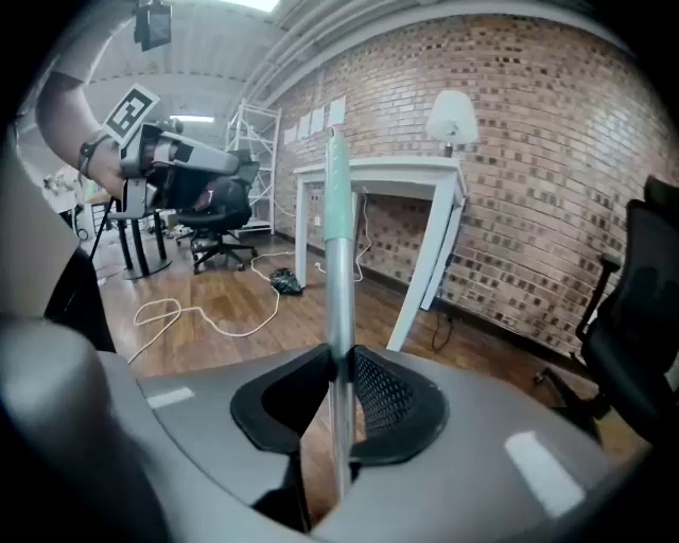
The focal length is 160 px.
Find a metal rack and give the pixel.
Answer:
[251, 147]

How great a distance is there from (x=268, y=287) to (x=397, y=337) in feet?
2.853

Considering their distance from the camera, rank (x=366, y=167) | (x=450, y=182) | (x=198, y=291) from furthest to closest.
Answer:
(x=198, y=291), (x=366, y=167), (x=450, y=182)

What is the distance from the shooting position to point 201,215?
98.9 cm

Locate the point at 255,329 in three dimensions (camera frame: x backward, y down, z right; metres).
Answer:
(-0.698, 0.304, -0.422)

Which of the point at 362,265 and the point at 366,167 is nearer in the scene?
the point at 366,167

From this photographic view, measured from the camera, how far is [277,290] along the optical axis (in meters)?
1.001

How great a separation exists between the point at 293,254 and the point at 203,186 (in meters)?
1.620

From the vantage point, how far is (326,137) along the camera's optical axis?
1345mm

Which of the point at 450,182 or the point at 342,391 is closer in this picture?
the point at 342,391

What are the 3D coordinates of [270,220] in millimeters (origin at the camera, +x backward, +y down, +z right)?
(-2401, -760, -1152)

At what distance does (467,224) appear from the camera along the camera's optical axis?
777mm

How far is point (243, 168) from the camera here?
4.324 ft

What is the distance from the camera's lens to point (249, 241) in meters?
2.030

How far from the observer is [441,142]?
29.15 inches

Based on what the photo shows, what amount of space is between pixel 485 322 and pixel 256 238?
107.75 inches

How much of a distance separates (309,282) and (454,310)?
40.95 inches

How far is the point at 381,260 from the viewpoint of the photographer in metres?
1.242
